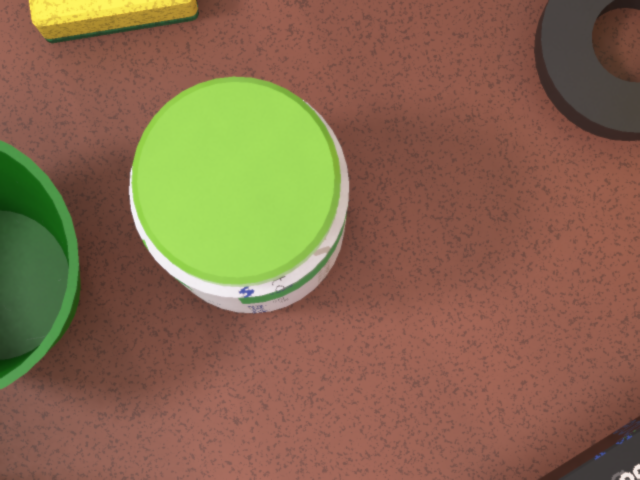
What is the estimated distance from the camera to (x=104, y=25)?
0.574m

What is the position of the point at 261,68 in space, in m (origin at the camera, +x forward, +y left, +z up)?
(0.588, 0.022, 0.064)

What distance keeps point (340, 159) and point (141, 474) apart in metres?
0.155

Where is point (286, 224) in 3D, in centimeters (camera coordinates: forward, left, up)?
(46.7, 1.0, 0.5)

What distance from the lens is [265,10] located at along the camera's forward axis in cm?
59.0

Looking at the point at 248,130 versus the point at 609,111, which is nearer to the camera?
the point at 248,130

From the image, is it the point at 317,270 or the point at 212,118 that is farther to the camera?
the point at 317,270

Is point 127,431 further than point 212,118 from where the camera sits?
Yes

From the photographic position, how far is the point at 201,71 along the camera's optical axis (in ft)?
1.927

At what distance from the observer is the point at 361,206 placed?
1.910 ft

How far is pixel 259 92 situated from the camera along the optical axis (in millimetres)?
471

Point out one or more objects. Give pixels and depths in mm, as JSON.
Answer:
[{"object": "jar", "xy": [241, 193], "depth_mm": 468}]

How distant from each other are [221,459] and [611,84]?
19.5 centimetres

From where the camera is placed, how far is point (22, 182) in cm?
52.2

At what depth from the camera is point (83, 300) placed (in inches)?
22.79

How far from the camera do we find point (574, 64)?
56.8 cm

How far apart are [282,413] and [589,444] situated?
4.40 inches

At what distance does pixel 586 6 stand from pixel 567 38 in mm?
14
